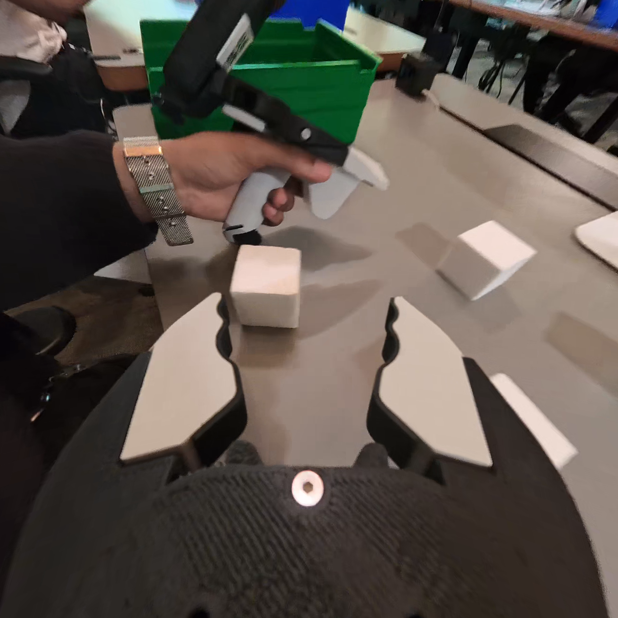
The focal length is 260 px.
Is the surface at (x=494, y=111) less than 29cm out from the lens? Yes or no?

no

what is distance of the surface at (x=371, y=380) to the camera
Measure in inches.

8.2

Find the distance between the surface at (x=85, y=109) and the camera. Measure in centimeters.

63.2

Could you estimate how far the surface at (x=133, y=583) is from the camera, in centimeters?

3.9

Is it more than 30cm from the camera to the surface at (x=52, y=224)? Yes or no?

no

